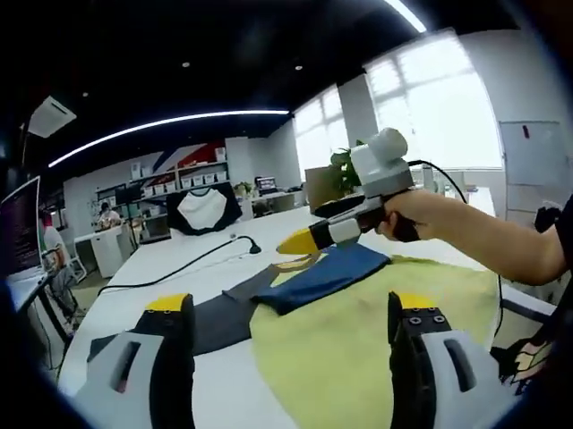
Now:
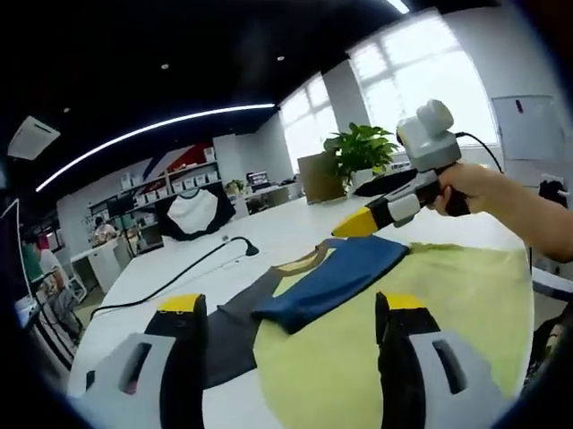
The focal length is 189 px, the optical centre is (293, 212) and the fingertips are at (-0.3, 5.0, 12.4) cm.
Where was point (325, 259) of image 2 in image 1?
[317, 262]
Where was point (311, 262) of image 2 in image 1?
[304, 263]
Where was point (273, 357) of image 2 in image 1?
[266, 332]
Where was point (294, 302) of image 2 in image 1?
[287, 292]
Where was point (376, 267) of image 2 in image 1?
[358, 272]
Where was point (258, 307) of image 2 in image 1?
[257, 293]
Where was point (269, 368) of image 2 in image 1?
[262, 340]
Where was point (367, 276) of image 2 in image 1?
[349, 278]
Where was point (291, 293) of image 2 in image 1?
[285, 285]
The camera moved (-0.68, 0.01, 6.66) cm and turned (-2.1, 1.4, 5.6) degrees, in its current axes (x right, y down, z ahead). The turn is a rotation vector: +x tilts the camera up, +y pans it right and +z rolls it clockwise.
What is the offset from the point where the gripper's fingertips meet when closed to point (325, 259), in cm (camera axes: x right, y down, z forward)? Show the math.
In image 1: (317, 262)
Lens distortion: small
Corrected for the turn = (317, 262) rotated by (2.1, -1.4, -5.6) degrees = (317, 252)
Shift in x = 317 - 325 = -8 px, too small to triangulate
Depth by eye ≈ 35.7 cm
Right of the camera ≈ 6.3 cm
Down from the camera ≈ 9.3 cm
From the fingertips = (right, down, depth) - fingertips = (6.3, 9.3, 35.7) - (-0.3, 5.0, 12.4) = (6.6, 4.3, 23.3) cm
Between the fingers? no
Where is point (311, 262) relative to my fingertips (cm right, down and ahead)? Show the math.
In image 1: (304, 263)
Lens distortion: small
Corrected for the turn = (304, 263) rotated by (2.1, -1.4, -5.6) degrees = (304, 255)
Shift in x = 304 - 311 = -7 px, too small to triangulate
Depth by eye ≈ 36.3 cm
Right of the camera ≈ 3.6 cm
Down from the camera ≈ 10.0 cm
From the fingertips = (right, down, depth) - fingertips = (3.6, 10.0, 36.3) - (-0.3, 5.0, 12.4) = (3.9, 5.0, 23.9) cm
Between the fingers? no
